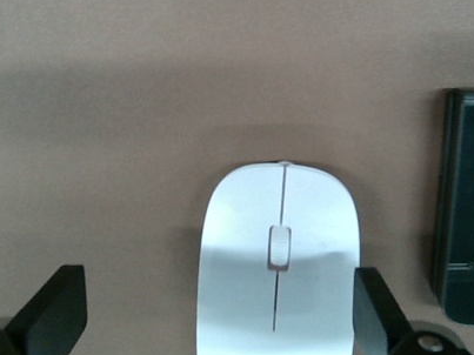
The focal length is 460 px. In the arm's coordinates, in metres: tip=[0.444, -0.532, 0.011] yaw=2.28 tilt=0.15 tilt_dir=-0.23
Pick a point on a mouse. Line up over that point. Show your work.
Mouse: pixel (280, 242)
Going straight down, the gripper lands at: (219, 293)
Offset right in the picture ≈ 0.022 m
Offset up in the picture ≈ 0.021 m
Picture right, in the arm's axes = (cos(yaw), sin(yaw)) = (cos(2.28), sin(2.28)) = (-0.651, 0.759)
Picture up, in the arm's axes = (-sin(yaw), cos(yaw)) = (-0.759, -0.651)
Move = offset right * picture right + offset up * picture up = 0.022 * (-0.651, 0.759) + 0.021 * (-0.759, -0.651) = (-0.030, 0.003) m
New position = tip + move = (0.444, -0.532) + (-0.030, 0.003) = (0.414, -0.529) m
Length of the move = sqrt((-0.030)^2 + 0.003^2) = 0.030 m
Lined up to begin with (within 0.02 m)? 0.030 >= 0.02, so no
